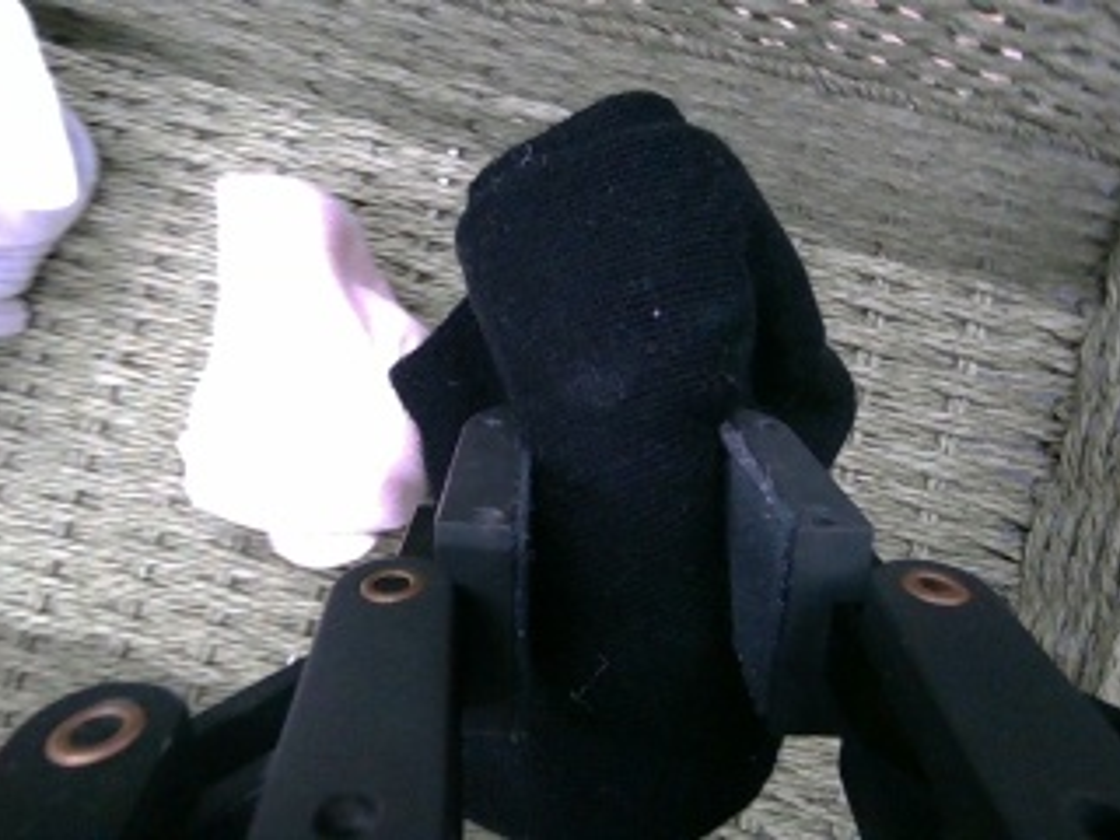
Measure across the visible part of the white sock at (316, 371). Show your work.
Physical span ~ 9.1 cm
Edge pixels: (289, 559), (342, 203)
Apparent span = sqrt((342 - 289)**2 + (559 - 203)**2) = 360 px
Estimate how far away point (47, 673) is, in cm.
21.2
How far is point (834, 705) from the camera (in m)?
0.079
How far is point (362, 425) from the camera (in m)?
0.172
